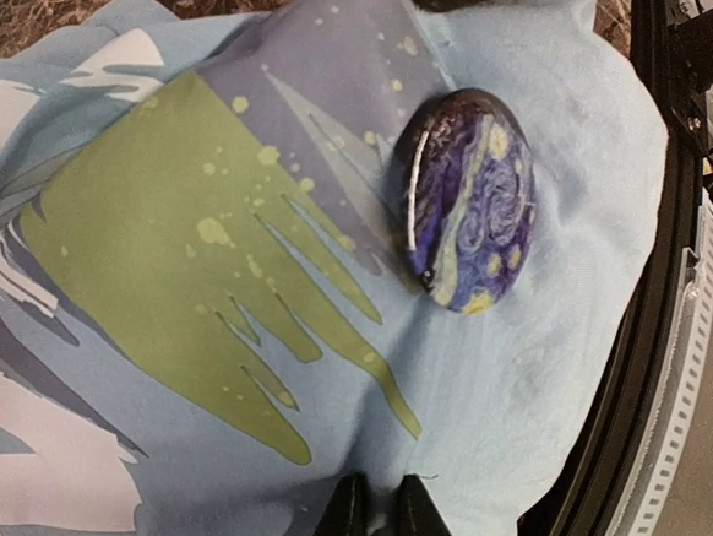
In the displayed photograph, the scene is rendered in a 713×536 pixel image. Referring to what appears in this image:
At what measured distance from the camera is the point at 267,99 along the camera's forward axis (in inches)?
2.54

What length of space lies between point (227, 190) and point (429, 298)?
0.137 feet

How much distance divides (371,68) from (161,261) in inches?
1.90

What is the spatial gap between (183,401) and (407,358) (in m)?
0.045

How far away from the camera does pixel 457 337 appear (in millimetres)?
84

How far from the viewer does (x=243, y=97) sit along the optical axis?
0.064 metres

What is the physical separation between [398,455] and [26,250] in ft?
0.288

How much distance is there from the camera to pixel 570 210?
0.296 ft

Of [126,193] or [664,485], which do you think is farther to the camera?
[664,485]

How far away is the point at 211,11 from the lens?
141 millimetres

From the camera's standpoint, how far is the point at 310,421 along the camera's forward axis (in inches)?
3.20

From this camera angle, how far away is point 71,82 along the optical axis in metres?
0.061

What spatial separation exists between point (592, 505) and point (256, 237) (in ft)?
0.788

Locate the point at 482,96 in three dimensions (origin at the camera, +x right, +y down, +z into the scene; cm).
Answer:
(2.4, -3.3, 7.3)

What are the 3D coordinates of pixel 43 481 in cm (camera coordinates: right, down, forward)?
(-7.0, 4.7, 6.7)

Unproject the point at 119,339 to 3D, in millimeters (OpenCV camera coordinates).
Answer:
(-45, 13, 70)

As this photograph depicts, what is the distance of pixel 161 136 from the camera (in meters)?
0.065

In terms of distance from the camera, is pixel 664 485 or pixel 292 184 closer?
pixel 292 184

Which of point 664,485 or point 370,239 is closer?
point 370,239

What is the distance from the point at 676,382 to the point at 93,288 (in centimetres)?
32.0

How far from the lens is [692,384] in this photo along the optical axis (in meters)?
0.234
